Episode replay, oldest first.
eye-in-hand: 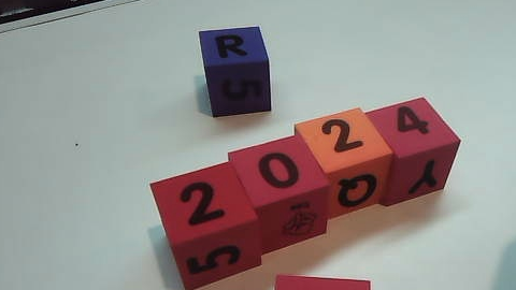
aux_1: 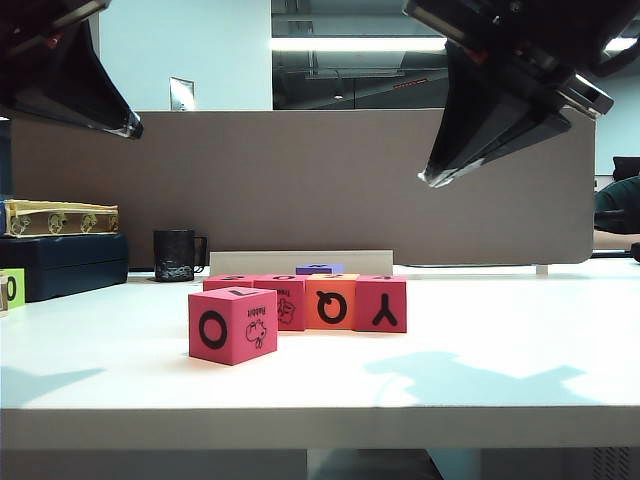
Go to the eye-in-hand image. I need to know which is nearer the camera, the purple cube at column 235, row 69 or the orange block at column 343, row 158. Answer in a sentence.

The purple cube at column 235, row 69 and the orange block at column 343, row 158 differ in depth, and the closer of them is the orange block.

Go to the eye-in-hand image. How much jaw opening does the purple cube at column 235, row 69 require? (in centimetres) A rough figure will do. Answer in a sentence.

The physical width of the purple cube at column 235, row 69 comes out to 5 cm.

